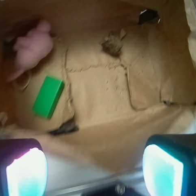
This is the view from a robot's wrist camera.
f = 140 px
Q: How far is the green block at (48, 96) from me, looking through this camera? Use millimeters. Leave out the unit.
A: 214
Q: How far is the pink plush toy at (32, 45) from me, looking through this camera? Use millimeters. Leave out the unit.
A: 204
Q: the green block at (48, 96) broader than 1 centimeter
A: yes
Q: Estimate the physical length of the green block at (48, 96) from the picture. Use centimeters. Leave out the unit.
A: 6.8
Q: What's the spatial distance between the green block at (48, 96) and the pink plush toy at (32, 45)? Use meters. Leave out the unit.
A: 0.084
